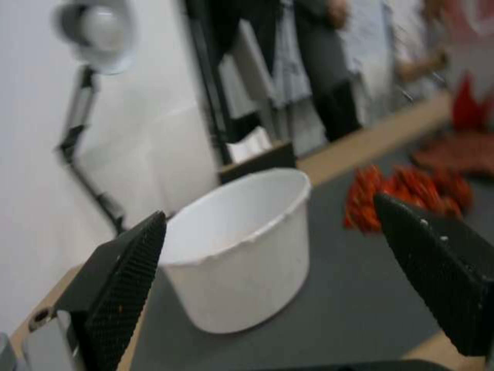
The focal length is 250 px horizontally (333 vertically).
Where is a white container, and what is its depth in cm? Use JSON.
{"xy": [234, 259], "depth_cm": 27.0}
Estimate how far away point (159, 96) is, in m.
0.751
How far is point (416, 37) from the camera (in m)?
1.825
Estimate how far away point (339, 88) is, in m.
1.634
